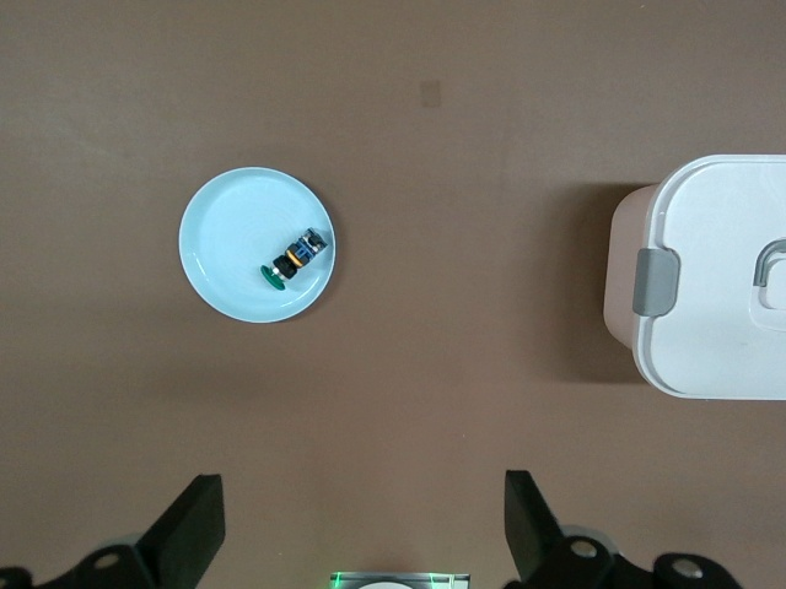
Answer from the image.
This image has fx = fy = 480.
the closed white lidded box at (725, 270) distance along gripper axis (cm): 28.8
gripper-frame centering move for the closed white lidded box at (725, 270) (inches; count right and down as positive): +12.6, -2.6
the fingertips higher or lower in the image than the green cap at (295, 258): lower
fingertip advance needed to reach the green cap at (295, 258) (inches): 15.6
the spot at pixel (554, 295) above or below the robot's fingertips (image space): above
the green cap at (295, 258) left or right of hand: left
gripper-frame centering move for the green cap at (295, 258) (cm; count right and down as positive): -10.8, -7.6
